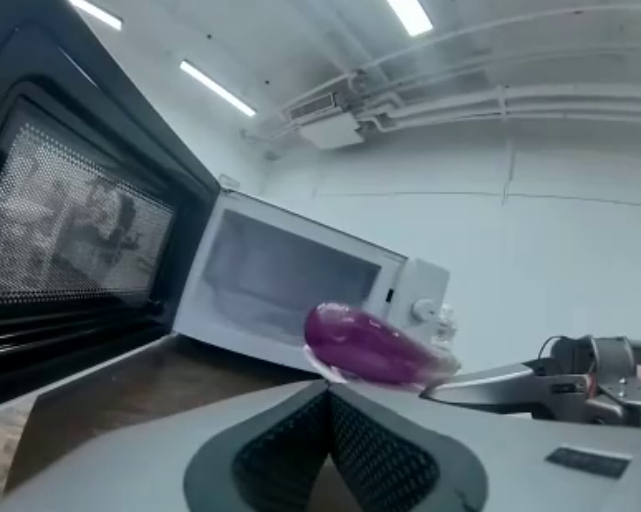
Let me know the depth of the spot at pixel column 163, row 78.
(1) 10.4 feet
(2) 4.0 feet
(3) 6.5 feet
(1)
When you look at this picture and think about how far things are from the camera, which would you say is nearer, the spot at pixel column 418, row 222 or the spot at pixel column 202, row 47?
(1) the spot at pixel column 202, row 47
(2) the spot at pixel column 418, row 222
(2)
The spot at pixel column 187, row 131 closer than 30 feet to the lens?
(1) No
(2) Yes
(2)
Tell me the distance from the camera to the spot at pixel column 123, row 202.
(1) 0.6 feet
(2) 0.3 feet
(1)
